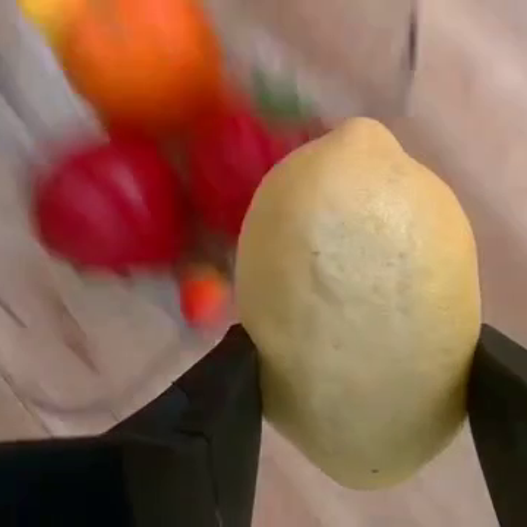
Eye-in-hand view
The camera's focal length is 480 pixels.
How far off is the pale yellow lemon at pixel (356, 299) from whoever took this picture?

It's about 3.3 inches away.

What's the grasp width for the pale yellow lemon at pixel (356, 299)?

Maybe 1.9 inches.

